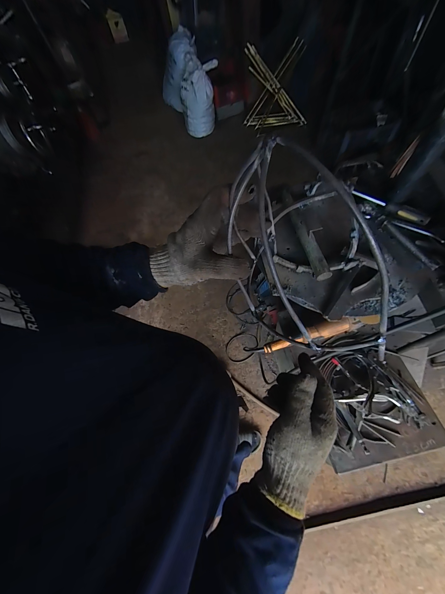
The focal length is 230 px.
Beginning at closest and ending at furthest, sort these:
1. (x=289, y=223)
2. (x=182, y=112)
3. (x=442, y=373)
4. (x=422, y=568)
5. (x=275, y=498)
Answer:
(x=275, y=498)
(x=289, y=223)
(x=422, y=568)
(x=442, y=373)
(x=182, y=112)

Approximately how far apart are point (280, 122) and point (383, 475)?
9.238ft

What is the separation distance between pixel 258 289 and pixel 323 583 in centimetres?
118.2

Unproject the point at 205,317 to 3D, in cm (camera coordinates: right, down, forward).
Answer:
(-10.5, 12.7, 142.5)

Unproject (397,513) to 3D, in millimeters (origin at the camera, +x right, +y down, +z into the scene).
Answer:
(711, 878, 934)

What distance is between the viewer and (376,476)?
1012mm

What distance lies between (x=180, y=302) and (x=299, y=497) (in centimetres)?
131.2

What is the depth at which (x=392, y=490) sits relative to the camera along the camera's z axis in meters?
0.984

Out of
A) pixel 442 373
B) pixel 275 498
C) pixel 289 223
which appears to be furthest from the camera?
pixel 442 373

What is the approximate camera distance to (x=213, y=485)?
23.9 centimetres

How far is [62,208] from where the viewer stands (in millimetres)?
1431

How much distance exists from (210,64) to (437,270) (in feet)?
8.270

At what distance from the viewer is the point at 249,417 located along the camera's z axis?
115.5 cm

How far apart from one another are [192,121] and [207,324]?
2.047 metres

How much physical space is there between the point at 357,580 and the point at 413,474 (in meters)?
0.464

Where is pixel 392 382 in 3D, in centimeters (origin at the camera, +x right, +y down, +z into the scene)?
(49.4, 24.8, 66.9)

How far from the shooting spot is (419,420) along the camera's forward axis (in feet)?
2.110

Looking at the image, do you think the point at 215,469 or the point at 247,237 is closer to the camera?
the point at 215,469

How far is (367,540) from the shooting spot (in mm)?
933

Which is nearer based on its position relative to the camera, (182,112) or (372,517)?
(372,517)

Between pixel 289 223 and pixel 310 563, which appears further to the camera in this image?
pixel 310 563

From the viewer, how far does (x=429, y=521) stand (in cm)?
94.7

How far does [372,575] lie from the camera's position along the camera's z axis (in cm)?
90.2
